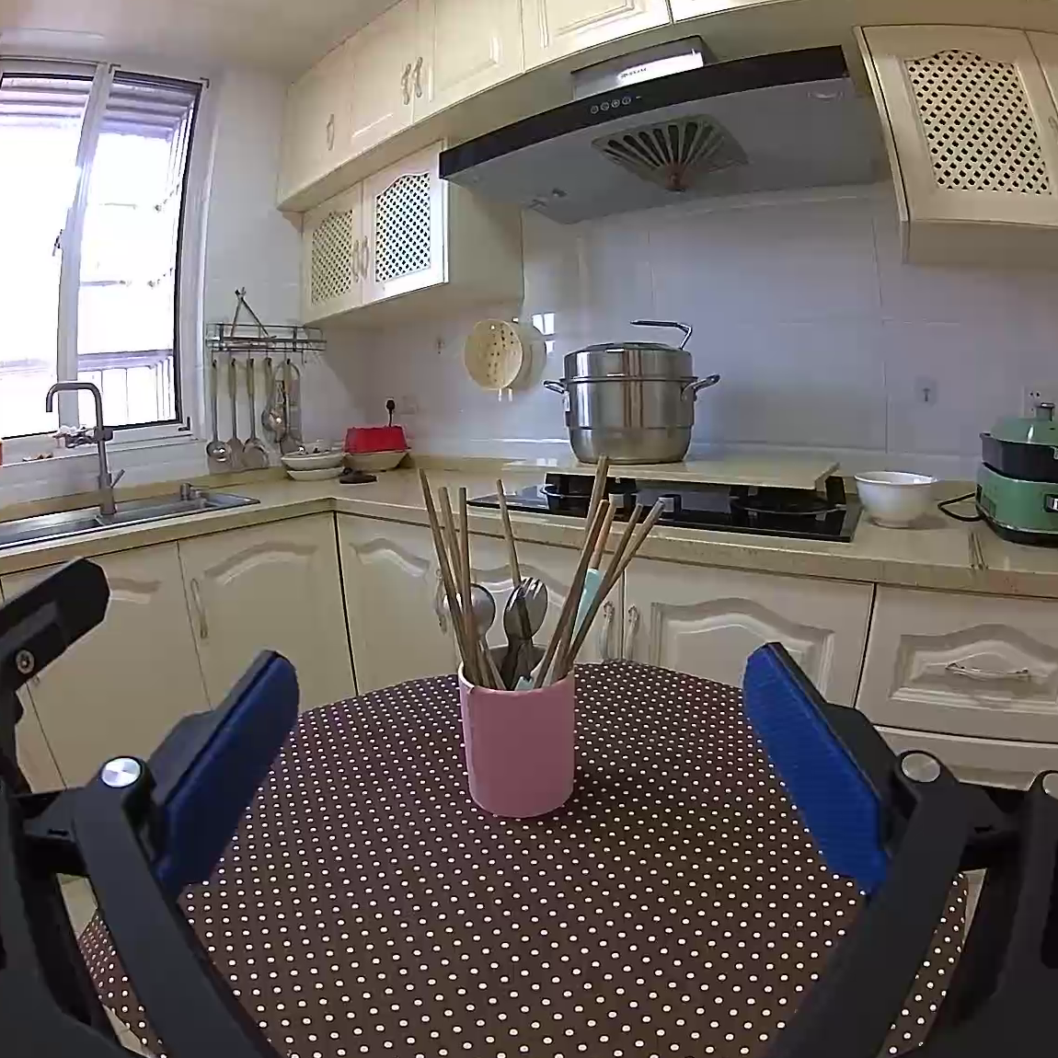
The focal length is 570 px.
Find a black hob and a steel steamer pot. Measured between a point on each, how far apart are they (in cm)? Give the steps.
Black hob: pixel (791, 523), depth ≈ 88.2 cm
Steel steamer pot: pixel (627, 395), depth ≈ 110.6 cm
Difference in the image plane ≈ 34.6 cm
Depth difference = 110.6 - 88.2 = 22.4 cm
Total distance = sqrt(difference in the image plane^2 + depth difference^2) = sqrt(34.6^2 + 22.4^2) = 41.2 cm
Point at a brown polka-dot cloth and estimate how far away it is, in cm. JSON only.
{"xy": [612, 955], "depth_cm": 23.1}
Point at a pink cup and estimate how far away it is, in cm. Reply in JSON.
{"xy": [515, 735], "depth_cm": 35.3}
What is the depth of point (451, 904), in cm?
27.6
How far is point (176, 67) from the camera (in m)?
1.331
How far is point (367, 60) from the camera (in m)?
1.358
